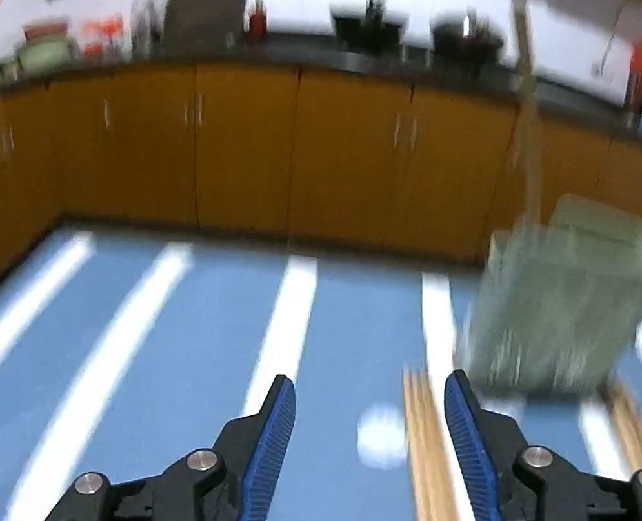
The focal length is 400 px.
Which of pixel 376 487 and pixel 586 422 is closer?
pixel 376 487

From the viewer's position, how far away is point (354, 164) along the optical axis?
137.8 cm

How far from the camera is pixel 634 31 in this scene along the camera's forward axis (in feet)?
4.273

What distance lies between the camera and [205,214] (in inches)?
61.38

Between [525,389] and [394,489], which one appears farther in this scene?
[525,389]

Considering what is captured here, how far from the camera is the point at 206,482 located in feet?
0.225

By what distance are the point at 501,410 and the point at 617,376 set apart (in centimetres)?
15.3

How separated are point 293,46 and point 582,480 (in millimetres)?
1669

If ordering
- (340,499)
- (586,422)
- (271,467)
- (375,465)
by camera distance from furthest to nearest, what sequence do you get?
(586,422) > (375,465) > (340,499) > (271,467)

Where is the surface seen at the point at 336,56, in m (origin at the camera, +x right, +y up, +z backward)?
(0.036, 0.708, -1.252)

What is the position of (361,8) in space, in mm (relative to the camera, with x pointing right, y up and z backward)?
(148, 1151, -1542)

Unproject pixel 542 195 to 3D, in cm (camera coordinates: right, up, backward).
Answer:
(82.9, 26.0, -132.9)

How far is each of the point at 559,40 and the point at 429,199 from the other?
111.6cm

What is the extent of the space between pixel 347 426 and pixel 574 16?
2.079 meters

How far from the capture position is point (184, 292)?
354mm

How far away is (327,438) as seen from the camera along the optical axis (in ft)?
0.804

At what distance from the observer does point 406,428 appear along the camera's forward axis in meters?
0.253

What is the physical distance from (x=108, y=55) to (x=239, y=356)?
1678mm

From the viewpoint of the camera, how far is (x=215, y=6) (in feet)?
5.083

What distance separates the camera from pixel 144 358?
0.935 ft

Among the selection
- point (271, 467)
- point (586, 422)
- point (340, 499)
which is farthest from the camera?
point (586, 422)

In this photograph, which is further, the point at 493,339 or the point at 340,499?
the point at 493,339

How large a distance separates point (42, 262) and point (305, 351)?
1.066 feet
